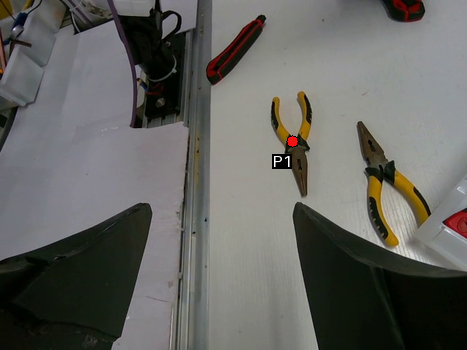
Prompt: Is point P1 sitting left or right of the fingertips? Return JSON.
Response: {"answer": "right"}

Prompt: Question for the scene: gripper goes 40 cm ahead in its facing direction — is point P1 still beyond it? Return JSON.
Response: {"answer": false}

